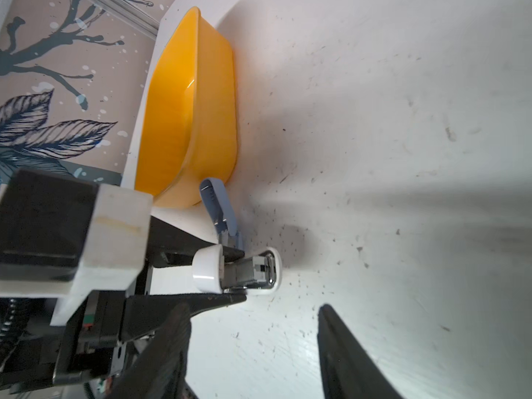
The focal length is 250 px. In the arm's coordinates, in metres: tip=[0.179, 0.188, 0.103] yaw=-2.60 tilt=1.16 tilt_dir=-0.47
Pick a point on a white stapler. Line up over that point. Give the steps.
White stapler: pixel (271, 271)
Spot straight below the gripper: (368, 306)
Gap right in the image: about -0.043 m
Gap up in the image: about 0.020 m
Image right, in the arm's axes = (cos(yaw), sin(yaw)) = (cos(-2.60), sin(-2.60)) = (-0.857, -0.516)
Image up, in the arm's axes = (-sin(yaw), cos(yaw)) = (0.516, -0.857)
Move = gap right * image right + gap up * image up = -0.043 * (-0.857, -0.516) + 0.020 * (0.516, -0.857) = (0.047, 0.005) m
Goal = tip + move = (0.179, 0.188) + (0.047, 0.005) = (0.226, 0.193) m
Length of the move = sqrt(0.047^2 + 0.005^2) = 0.047 m
Lined up before the move (within 0.02 m)? 0.047 >= 0.02, so no
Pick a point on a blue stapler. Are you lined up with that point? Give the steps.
Blue stapler: pixel (217, 202)
Spot straight below the gripper: (368, 306)
Gap right in the image: about -0.129 m
Gap up in the image: about 0.089 m
Image right, in the arm's axes = (cos(yaw), sin(yaw)) = (cos(-2.60), sin(-2.60)) = (-0.857, -0.516)
Image up, in the arm's axes = (-sin(yaw), cos(yaw)) = (0.516, -0.857)
Move = gap right * image right + gap up * image up = -0.129 * (-0.857, -0.516) + 0.089 * (0.516, -0.857) = (0.156, -0.010) m
Goal = tip + move = (0.179, 0.188) + (0.156, -0.010) = (0.335, 0.178) m
Length of the move = sqrt(0.156^2 + (-0.010)^2) = 0.156 m
Lined up (within 0.02 m)? 0.156 >= 0.02, so no
